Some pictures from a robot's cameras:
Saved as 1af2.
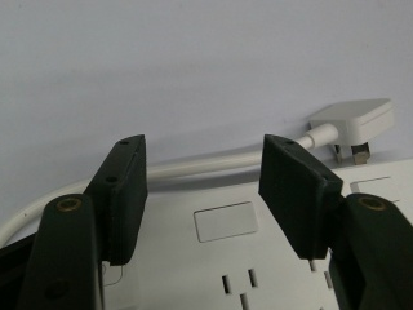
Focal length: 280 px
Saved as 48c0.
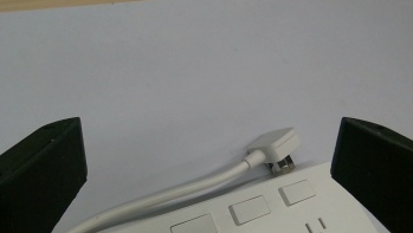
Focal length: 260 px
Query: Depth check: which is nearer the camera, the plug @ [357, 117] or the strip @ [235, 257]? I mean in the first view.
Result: The strip
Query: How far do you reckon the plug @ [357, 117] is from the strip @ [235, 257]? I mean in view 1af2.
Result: 4.0 in
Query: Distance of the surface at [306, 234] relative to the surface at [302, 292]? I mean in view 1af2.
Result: 2.5 in
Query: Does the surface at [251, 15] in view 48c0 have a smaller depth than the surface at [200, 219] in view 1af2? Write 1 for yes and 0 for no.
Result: 0
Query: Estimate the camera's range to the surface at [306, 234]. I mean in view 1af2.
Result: 3.3 in
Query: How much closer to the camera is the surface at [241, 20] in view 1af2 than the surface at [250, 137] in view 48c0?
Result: 2.0 in
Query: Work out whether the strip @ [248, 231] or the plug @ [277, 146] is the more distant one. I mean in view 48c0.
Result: The plug
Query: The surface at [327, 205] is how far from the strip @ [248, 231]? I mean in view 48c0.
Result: 2.8 in
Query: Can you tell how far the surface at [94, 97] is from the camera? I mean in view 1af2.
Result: 6.1 in
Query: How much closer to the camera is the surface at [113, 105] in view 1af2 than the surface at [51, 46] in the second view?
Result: 3.9 in
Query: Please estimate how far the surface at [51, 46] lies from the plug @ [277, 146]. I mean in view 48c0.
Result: 9.5 in
